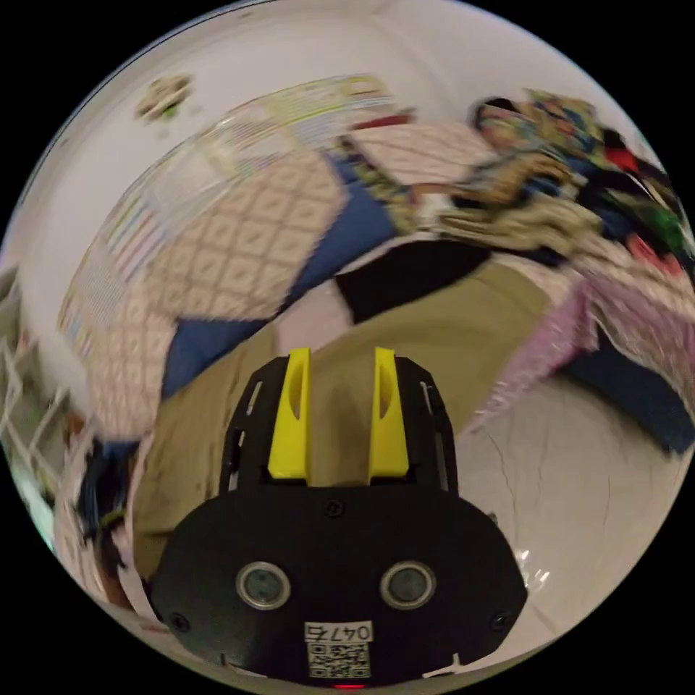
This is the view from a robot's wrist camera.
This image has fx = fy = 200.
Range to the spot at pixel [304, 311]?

~27.6 inches

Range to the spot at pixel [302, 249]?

~28.7 inches

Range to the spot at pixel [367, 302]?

~20.5 inches

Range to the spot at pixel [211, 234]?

~26.3 inches

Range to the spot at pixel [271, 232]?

~27.7 inches

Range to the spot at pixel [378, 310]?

~18.5 inches

